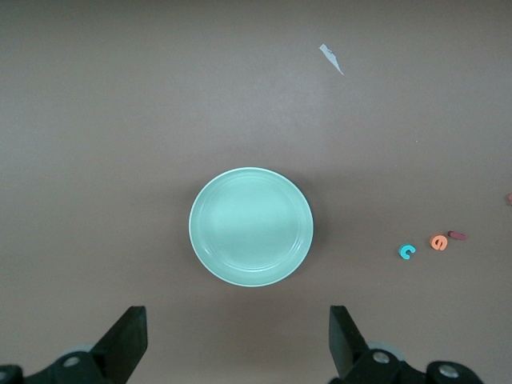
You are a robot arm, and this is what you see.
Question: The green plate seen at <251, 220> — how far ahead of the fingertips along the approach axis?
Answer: I'd say 34.7 cm.

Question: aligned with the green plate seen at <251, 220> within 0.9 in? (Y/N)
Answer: Y.

